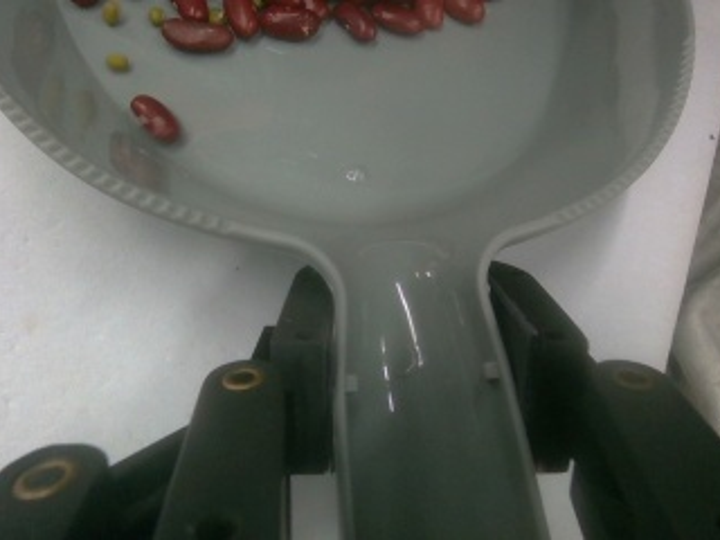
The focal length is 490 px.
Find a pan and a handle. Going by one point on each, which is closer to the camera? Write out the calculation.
Pan: at (390, 154), depth ~ 11.8 cm
Handle: at (433, 455), depth ~ 7.1 cm
Comparison: 7.1 < 11.8
Closer: handle
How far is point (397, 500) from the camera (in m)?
0.07
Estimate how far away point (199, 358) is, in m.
0.11
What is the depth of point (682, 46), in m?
0.11
